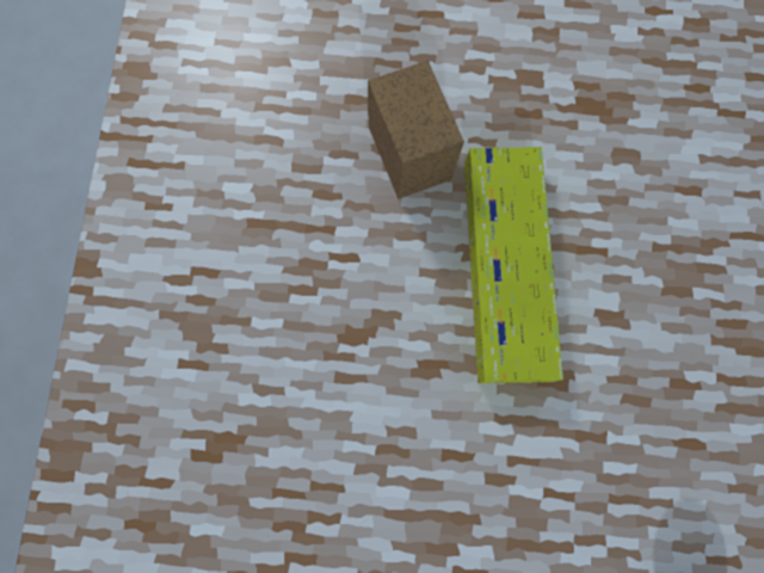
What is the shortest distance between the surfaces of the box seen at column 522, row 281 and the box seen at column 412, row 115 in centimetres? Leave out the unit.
1.5
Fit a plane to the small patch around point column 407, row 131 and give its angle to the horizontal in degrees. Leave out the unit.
0
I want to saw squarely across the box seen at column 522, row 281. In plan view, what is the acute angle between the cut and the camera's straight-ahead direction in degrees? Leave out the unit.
88
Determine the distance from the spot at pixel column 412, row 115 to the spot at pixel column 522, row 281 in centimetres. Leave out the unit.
18.4
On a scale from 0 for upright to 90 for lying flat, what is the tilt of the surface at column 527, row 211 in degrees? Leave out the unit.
90
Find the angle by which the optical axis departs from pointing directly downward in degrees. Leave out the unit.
12
